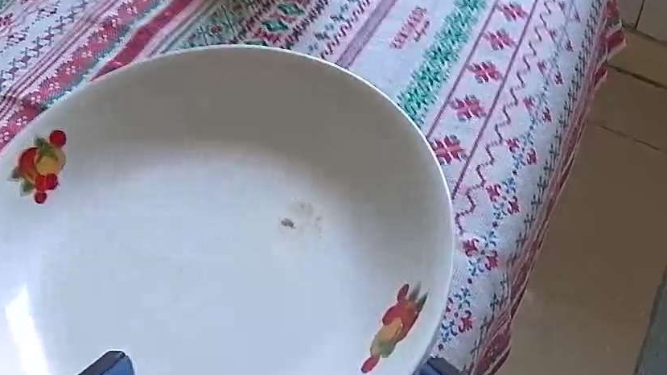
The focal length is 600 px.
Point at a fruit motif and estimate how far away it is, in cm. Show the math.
Location: (403, 313)
Endpoints: (366, 372), (419, 285)
Span in the image = √((419 − 366)² + (372 − 285)²) = 102 px
Actual span ≈ 3.1 cm
Distance = focal length × actual span ÷ span in the image = 600 × 3.1 ÷ 102 = 18.2 cm
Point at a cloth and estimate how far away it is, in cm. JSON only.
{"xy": [479, 15], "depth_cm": 30.5}
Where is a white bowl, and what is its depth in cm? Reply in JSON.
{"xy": [238, 218], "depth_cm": 23.2}
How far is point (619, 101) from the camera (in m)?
0.95
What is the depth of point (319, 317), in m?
0.20
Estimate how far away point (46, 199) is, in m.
0.24
